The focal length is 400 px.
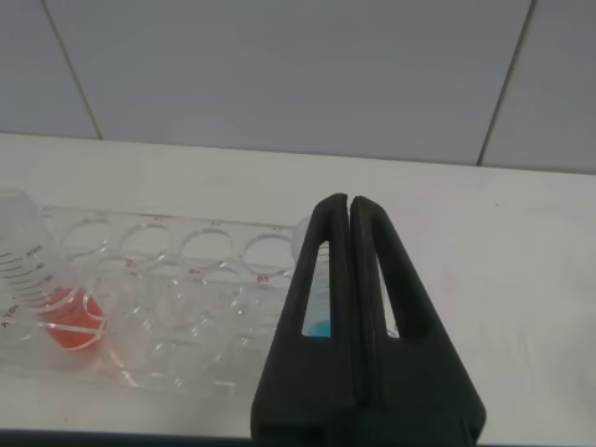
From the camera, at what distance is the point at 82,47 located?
377 mm

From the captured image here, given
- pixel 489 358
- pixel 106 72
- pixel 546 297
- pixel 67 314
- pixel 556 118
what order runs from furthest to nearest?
pixel 106 72 → pixel 556 118 → pixel 546 297 → pixel 489 358 → pixel 67 314

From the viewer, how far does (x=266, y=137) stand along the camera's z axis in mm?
412

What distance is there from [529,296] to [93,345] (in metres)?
0.29

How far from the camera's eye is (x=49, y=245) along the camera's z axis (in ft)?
0.63

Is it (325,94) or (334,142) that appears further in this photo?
(334,142)

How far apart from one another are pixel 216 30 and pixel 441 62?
192 millimetres

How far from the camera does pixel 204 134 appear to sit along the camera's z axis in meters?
0.42

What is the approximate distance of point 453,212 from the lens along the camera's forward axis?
0.35m

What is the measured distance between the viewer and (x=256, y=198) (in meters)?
0.37

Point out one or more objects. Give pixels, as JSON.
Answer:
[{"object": "blue tube", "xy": [319, 325]}]

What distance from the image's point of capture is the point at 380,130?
386 millimetres

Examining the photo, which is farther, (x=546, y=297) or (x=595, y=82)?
(x=595, y=82)

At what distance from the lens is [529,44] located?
1.020 feet

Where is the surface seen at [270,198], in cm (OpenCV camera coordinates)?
(-2.5, -2.3, 37.0)

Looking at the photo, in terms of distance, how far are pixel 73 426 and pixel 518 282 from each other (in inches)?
11.98

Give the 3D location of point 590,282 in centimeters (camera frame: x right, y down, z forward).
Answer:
(21.7, 4.4, 28.8)

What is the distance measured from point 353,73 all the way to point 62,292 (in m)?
0.28
